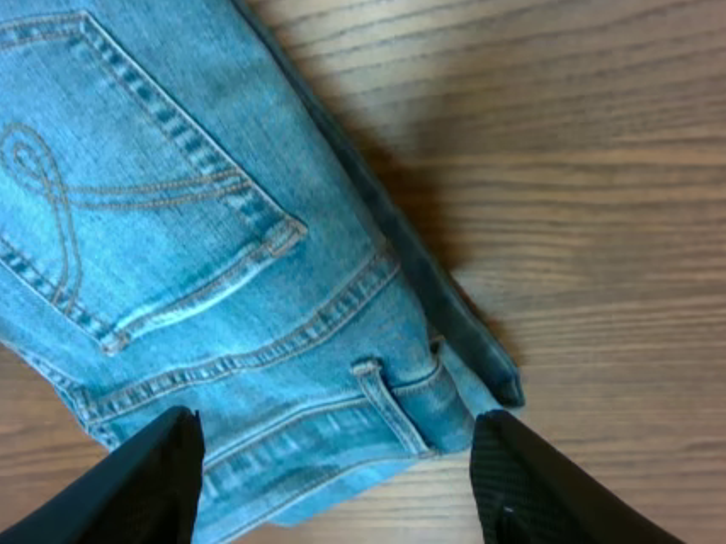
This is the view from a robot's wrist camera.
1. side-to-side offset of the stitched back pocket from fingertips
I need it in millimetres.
Best guess: 102 mm left.
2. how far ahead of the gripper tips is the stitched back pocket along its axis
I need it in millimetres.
154 mm or so.
